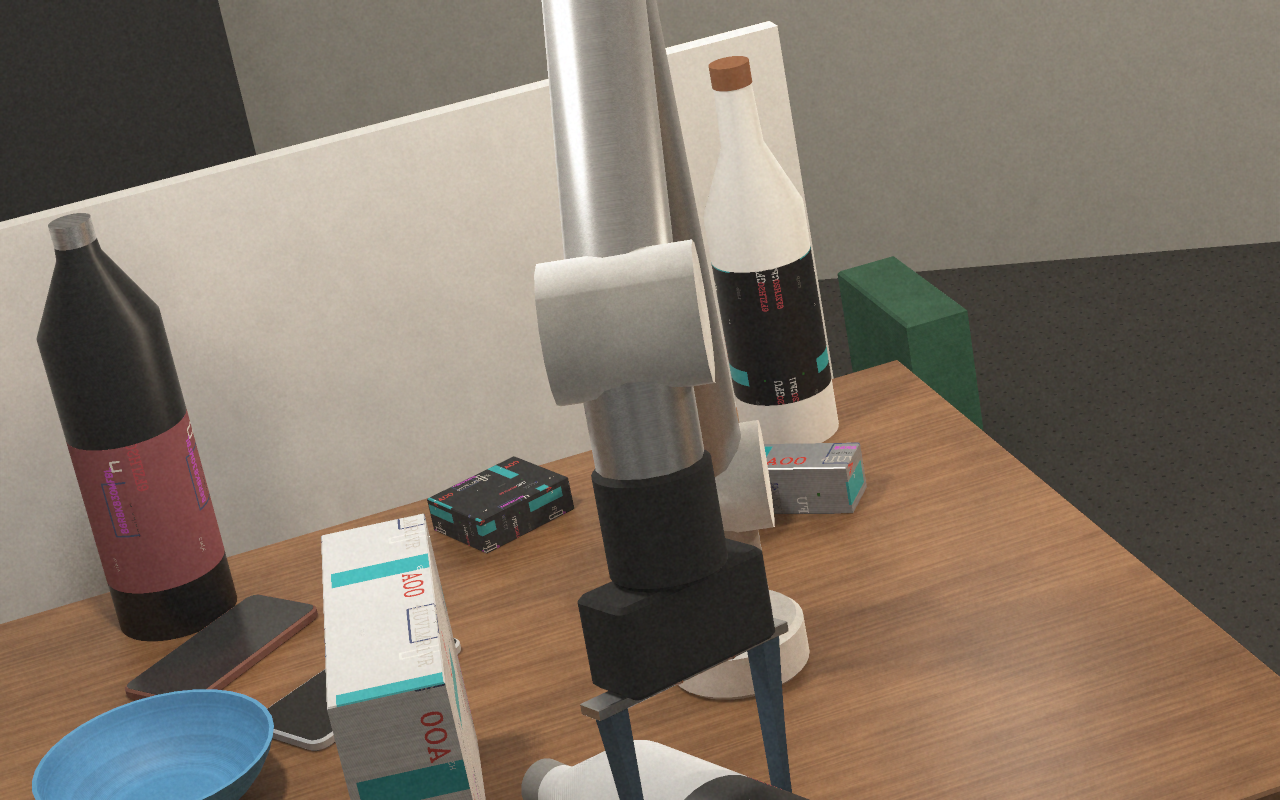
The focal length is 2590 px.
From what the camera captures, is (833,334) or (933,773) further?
(833,334)

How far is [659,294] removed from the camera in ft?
3.96

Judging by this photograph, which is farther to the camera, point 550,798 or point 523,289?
point 523,289

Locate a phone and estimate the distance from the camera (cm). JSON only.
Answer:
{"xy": [225, 647], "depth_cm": 183.3}

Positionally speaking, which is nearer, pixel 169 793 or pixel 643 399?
pixel 643 399

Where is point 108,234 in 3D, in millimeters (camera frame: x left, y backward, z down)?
(429, -2088, -133)

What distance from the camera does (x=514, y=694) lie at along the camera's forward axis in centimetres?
171.6

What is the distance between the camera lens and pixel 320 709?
172.7 centimetres

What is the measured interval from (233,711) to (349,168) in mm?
587

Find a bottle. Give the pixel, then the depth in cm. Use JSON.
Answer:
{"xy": [131, 442], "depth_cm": 181.6}

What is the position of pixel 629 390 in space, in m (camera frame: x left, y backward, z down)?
(0.005, -1.222, -0.004)

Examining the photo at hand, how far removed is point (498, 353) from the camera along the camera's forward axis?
7.303 ft

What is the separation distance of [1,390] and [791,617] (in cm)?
76.8

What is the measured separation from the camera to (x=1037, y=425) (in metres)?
3.59

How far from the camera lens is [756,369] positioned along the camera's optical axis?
1.96 meters

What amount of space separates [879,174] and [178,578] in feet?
7.97

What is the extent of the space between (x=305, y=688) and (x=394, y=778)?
34.9cm

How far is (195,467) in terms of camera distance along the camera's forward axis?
1.86m

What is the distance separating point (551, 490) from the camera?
193.9cm
